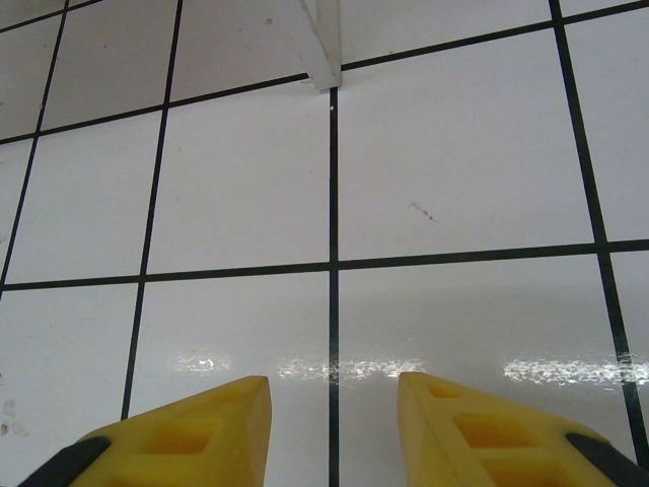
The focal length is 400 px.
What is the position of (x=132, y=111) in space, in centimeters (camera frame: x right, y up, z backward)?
(-11.4, 8.1, -23.5)

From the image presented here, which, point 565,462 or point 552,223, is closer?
point 565,462

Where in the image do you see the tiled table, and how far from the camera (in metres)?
[456, 163], 0.167 metres

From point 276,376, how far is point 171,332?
57mm

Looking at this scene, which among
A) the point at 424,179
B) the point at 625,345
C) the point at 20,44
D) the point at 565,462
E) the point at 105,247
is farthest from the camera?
the point at 20,44

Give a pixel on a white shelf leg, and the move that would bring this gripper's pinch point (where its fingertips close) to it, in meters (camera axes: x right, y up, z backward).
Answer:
[322,46], offset (-0.003, 0.119, -0.075)

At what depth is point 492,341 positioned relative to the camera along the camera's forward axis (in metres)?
0.145

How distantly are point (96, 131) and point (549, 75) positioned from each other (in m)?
0.243

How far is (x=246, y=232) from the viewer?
18.8cm

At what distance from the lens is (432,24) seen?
18.8 cm

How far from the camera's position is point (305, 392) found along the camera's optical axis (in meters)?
0.160

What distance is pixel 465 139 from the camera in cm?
16.8

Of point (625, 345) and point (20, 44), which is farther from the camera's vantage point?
point (20, 44)

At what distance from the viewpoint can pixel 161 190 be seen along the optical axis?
21.2cm

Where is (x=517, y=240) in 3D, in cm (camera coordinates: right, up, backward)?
(7.3, 0.3, -15.1)

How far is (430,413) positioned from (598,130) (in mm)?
142

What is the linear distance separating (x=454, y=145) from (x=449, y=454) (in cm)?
13.8

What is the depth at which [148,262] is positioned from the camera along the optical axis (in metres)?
0.202

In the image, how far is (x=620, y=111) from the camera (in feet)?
0.500
